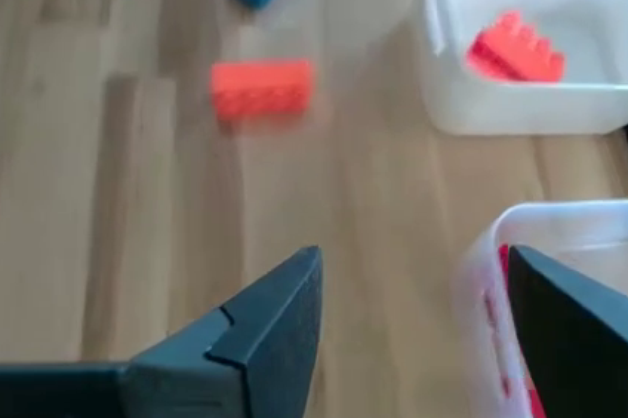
A ruler laid along the orange block @ [262, 86] would read about 7 centimetres.
The estimated depth of the orange block @ [262, 86] from the camera is 31 centimetres.
Edge to edge, the orange block @ [262, 86] spans 4 centimetres.
